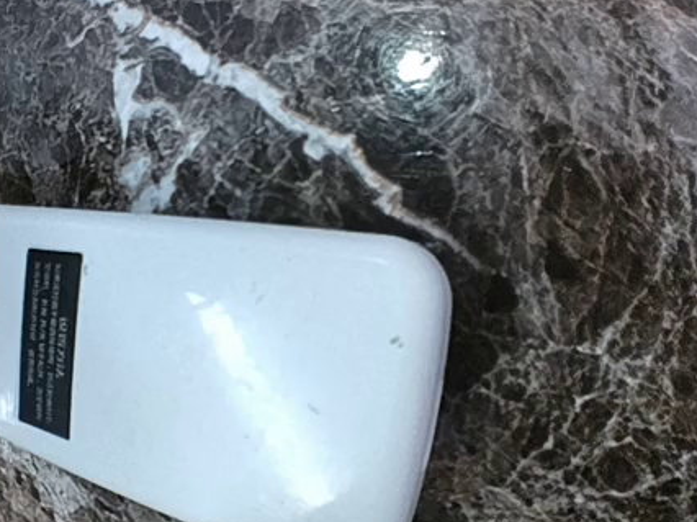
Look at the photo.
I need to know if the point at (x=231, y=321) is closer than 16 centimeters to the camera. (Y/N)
Y.
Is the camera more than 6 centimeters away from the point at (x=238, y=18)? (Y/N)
Y.
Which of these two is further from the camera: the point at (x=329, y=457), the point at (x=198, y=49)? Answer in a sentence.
Between the point at (x=329, y=457) and the point at (x=198, y=49), the greater distance from the camera belongs to the point at (x=198, y=49).
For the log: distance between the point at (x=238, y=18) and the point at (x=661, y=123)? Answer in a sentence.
The vector from the point at (x=238, y=18) to the point at (x=661, y=123) has a length of 8.5 centimeters.
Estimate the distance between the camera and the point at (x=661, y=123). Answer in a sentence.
Looking through the camera, the point at (x=661, y=123) is about 8.3 centimeters away.
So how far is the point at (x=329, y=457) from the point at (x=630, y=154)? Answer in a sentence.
The estimated distance from the point at (x=630, y=154) to the point at (x=329, y=457) is 6.8 centimeters.
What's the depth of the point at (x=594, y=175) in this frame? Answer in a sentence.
The point at (x=594, y=175) appears at a camera distance of 8.7 centimeters.
